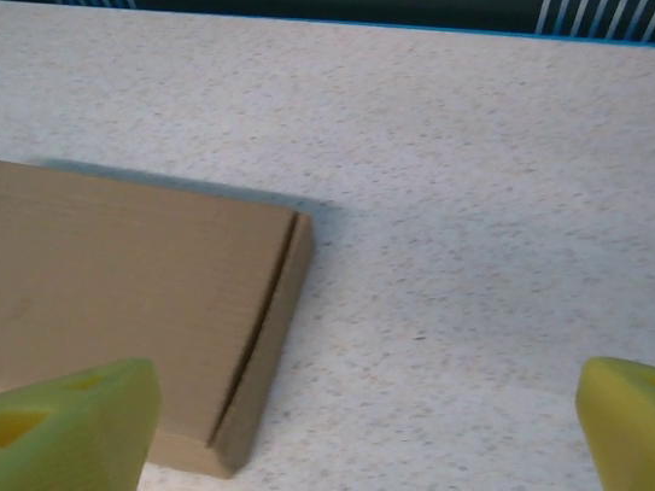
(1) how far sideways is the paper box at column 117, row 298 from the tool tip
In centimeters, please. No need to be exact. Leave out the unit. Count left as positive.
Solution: 16
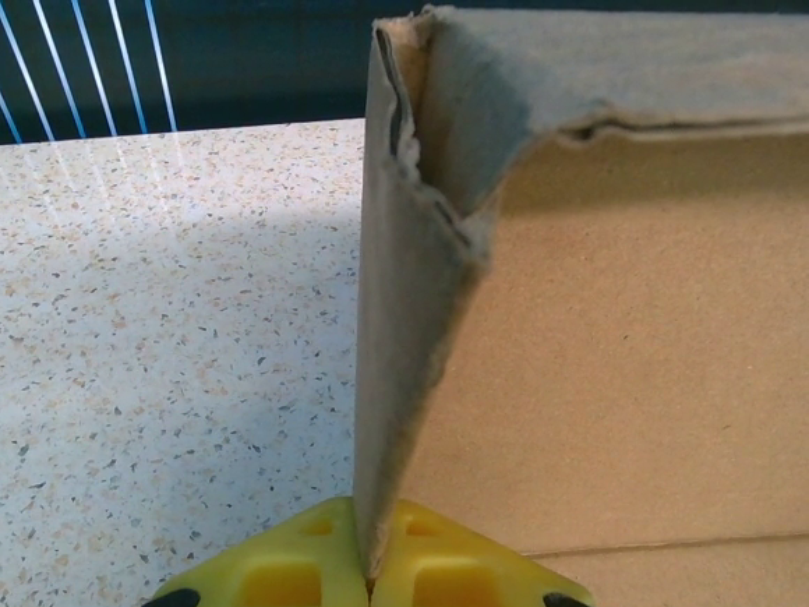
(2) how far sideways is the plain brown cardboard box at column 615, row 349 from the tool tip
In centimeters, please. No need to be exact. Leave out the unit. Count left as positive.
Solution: -5
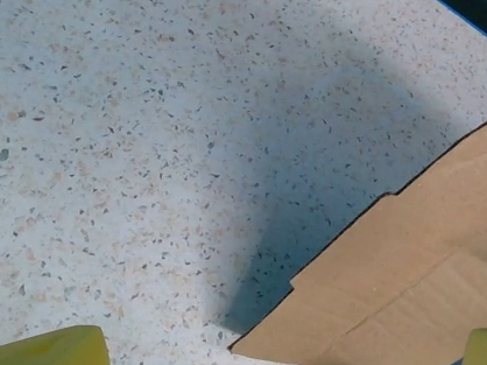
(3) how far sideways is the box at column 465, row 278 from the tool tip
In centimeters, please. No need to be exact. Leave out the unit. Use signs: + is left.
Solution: -8
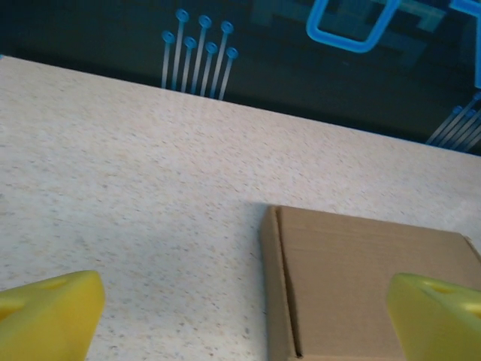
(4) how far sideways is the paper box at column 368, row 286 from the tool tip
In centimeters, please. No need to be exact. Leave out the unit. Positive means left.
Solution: -13
